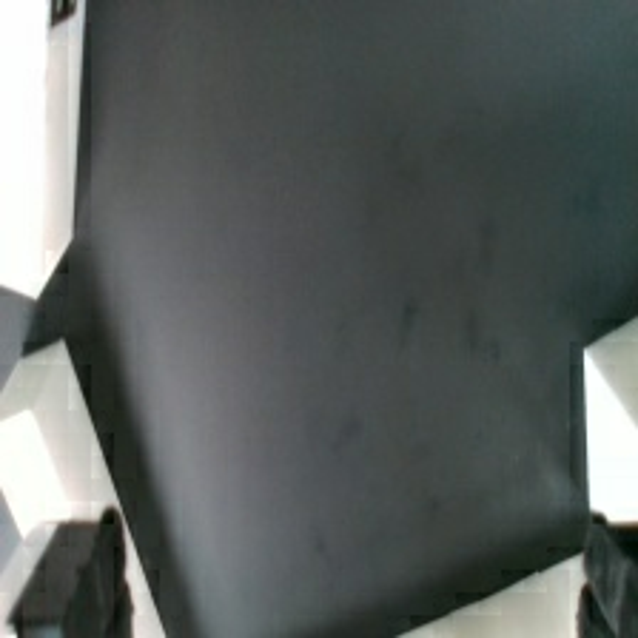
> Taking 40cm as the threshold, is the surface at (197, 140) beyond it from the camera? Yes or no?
no
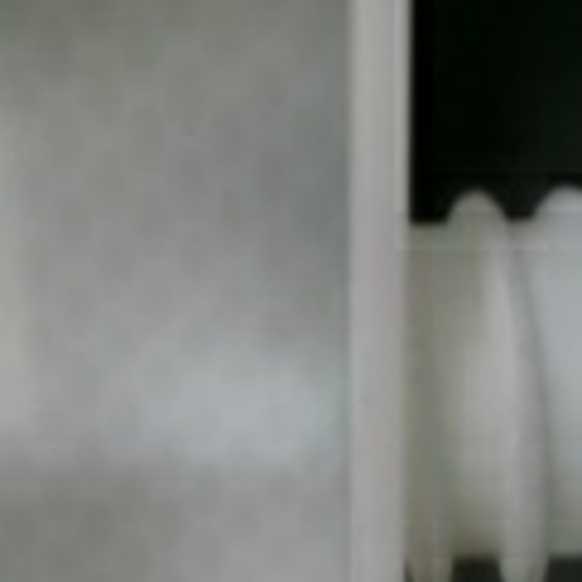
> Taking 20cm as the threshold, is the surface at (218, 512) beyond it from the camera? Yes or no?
no
